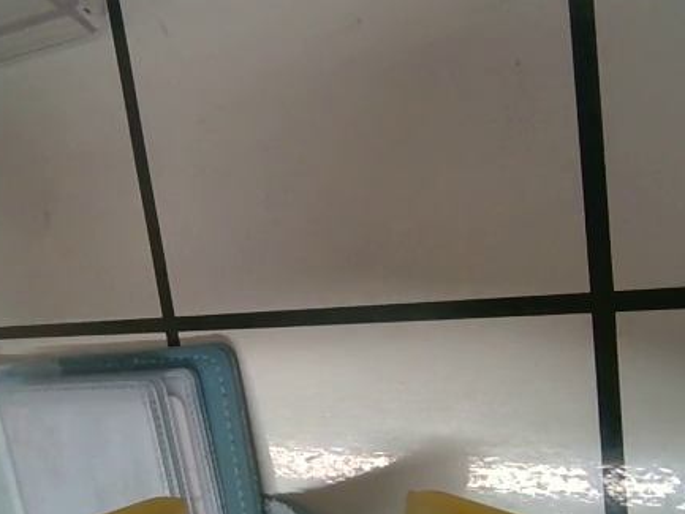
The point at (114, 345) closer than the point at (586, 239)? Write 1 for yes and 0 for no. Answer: 0
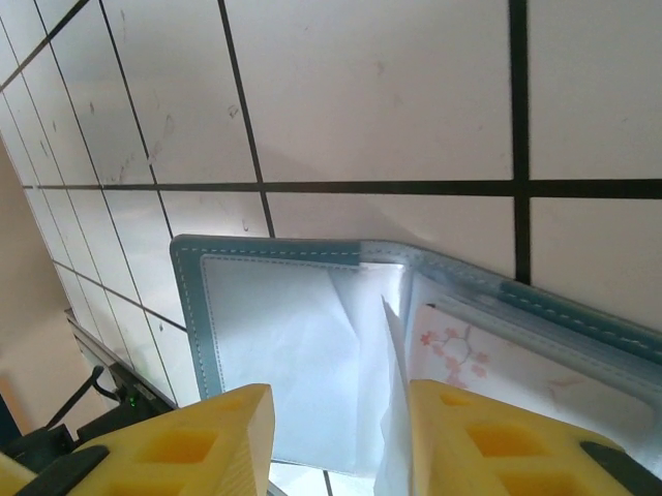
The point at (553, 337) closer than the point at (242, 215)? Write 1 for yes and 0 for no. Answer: 1
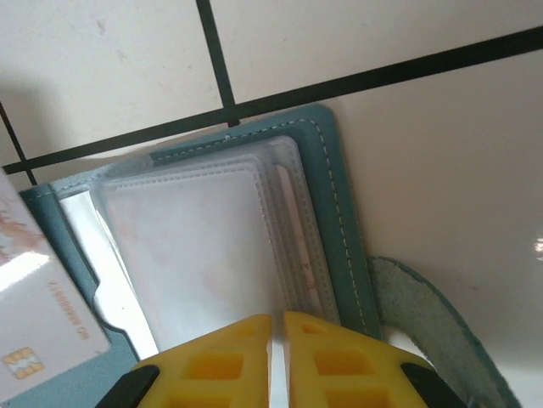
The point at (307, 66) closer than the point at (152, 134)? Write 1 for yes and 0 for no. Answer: 1
